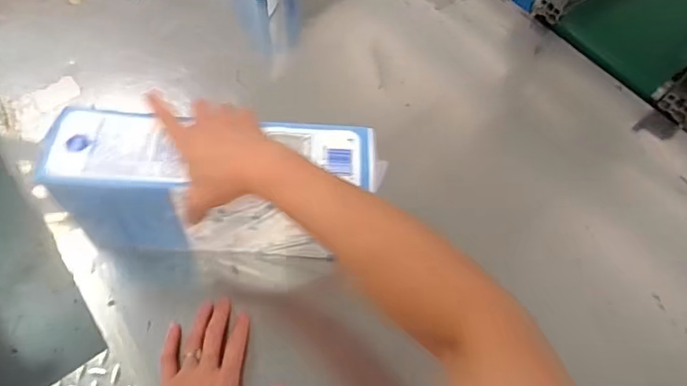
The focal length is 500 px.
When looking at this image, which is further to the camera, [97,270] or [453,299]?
[97,270]

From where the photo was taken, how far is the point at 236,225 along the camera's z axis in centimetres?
54.0

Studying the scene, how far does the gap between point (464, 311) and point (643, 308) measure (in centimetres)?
42.5

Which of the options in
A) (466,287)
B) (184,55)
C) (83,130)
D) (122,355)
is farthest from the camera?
(184,55)

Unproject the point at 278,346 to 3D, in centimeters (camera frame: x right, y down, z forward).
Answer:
(-10.3, 23.6, 80.3)

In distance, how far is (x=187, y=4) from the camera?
2.512 feet

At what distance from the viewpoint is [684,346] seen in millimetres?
617

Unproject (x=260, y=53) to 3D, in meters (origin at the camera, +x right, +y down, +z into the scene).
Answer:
(-0.145, -0.242, 0.840)

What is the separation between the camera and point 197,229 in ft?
1.810

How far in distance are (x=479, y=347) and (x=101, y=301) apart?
0.432 m

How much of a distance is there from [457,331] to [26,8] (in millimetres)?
792

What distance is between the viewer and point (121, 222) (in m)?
0.534

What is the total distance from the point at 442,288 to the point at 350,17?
1.252m

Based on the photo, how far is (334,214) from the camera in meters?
0.388

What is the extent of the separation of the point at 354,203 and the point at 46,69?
57.3cm

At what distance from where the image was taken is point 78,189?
475mm

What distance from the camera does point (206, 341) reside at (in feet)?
1.764

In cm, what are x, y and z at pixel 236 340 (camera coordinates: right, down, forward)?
(-11.5, 15.4, 54.4)

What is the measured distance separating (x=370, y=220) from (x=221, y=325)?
26.1 cm

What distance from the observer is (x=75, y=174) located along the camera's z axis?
0.470 metres

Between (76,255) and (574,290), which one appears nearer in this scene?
(76,255)

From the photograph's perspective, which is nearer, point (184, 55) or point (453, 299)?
point (453, 299)

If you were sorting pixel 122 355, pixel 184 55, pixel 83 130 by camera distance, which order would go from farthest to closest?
pixel 184 55 > pixel 122 355 > pixel 83 130
